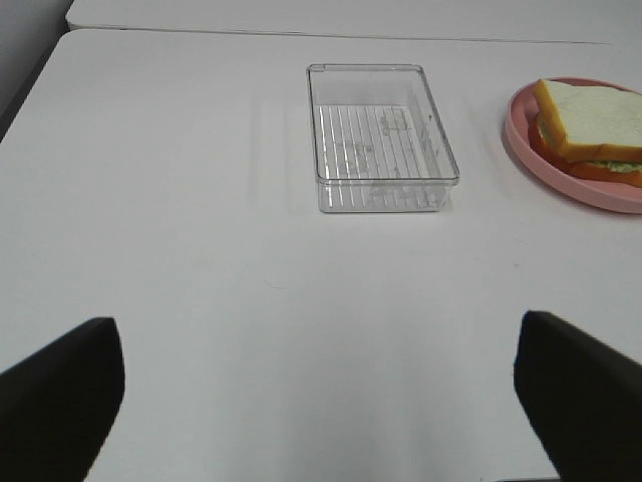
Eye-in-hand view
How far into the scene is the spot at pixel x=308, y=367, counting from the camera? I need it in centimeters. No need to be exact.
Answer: 37
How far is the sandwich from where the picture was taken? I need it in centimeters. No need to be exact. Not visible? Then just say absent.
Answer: 50
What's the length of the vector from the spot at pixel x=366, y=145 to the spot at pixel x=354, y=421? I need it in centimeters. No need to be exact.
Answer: 30
